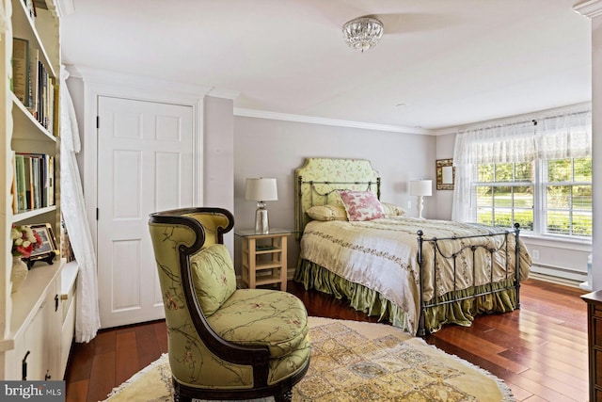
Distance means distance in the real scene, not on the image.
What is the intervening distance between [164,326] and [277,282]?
1.37m

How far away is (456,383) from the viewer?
84.7 inches

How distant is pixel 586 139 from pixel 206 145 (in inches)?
178

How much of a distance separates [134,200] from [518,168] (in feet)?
16.8

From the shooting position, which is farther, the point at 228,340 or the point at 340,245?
the point at 340,245

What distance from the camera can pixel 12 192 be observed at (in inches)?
45.7

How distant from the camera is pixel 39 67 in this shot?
1.57 metres

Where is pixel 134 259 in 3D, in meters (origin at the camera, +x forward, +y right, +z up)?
(3.21, -1.55, -0.54)

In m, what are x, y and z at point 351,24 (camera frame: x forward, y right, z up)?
(2.13, 0.31, 1.09)

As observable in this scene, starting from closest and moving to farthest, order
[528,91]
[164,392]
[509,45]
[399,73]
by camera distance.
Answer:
[164,392]
[509,45]
[399,73]
[528,91]

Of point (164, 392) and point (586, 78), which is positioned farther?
point (586, 78)

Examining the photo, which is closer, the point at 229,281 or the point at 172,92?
the point at 229,281

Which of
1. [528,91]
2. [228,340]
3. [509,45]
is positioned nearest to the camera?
[228,340]

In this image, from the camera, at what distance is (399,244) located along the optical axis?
306cm

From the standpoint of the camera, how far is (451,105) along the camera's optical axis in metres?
4.29

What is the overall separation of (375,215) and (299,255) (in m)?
1.18

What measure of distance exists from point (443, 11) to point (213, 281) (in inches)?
79.5

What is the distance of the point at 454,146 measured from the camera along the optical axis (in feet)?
19.1

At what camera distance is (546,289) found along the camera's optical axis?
4.16 meters

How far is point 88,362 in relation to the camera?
2.47 meters

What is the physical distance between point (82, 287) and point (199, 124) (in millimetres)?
1782

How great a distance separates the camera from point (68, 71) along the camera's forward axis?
2879 millimetres

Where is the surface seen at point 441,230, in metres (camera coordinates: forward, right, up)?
(3.38, 1.38, -0.29)
